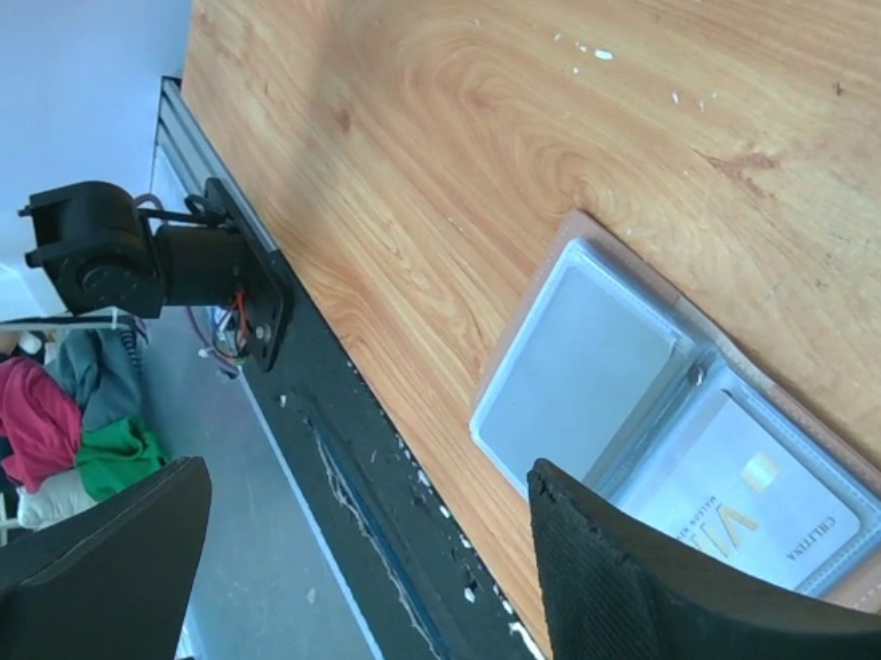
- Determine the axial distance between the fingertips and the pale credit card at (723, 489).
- Something like 2.8 cm.
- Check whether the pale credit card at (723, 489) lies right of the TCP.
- Yes.
